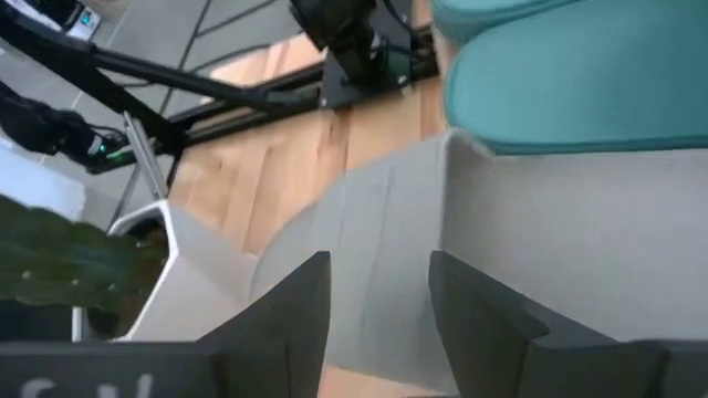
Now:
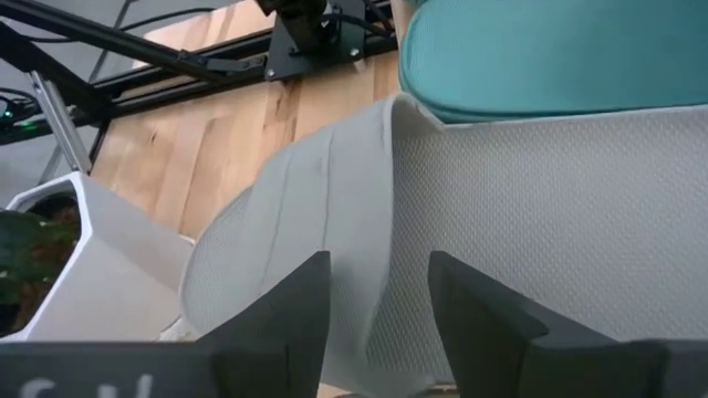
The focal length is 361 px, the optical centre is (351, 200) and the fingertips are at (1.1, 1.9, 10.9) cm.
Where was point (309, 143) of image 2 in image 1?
[368, 171]
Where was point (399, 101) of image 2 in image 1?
[455, 138]
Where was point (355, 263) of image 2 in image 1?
[403, 278]
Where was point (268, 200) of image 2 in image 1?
[329, 222]
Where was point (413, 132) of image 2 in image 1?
[466, 163]
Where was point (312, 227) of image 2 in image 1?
[367, 245]
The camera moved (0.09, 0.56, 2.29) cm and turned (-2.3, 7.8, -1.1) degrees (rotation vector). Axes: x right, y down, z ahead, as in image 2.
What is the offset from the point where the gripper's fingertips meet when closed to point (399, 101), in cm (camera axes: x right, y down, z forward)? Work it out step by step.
Same point in image 1: (455, 138)
Lens distortion: small
With the camera's turn undone = (455, 138) rotated by (2.3, -7.8, 1.1) degrees = (405, 127)
Parallax in y = 127 − 101 = 26 px
Pixels from centre = 127 − 200 = -73 px
Depth = (focal length × move down − pixels from centre × move ahead) / parallax = (361 × 0.56 − (-73) × 2.29) / 26 = (202.16 − (-167.17)) / 26 = 369.33 / 26 = 14.2 cm
Right of the camera = (x − centre x) × depth / focal length = (399 − 351) × 14.2 / 361 = 1.9 cm
Down from the camera = (y − centre y) × depth / focal length = (101 − 200) × 14.2 / 361 = -3.9 cm
Offset = (right, down, depth) − fingertips = (1.9, -3.9, 14.2) − (1.1, 1.9, 10.9) = (0.8, -5.8, 3.3) cm
Between the fingers? no
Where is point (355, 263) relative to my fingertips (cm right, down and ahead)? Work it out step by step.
Same point in image 1: (403, 278)
Lens distortion: small
With the camera's turn undone = (403, 278) rotated by (2.3, -7.8, 1.1) degrees = (352, 263)
Parallax in x = 352 − 355 = -3 px, too small to triangulate
Estimated depth ≈ 11.3 cm
Right of the camera = (x − centre x) × depth / focal length = (355 − 351) × 11.3 / 361 = 0.1 cm
Down from the camera = (y − centre y) × depth / focal length = (263 − 200) × 11.3 / 361 = 2.0 cm
Offset = (right, down, depth) − fingertips = (0.1, 2.0, 11.3) − (1.1, 1.9, 10.9) = (-1.0, 0.1, 0.4) cm
Between the fingers? yes
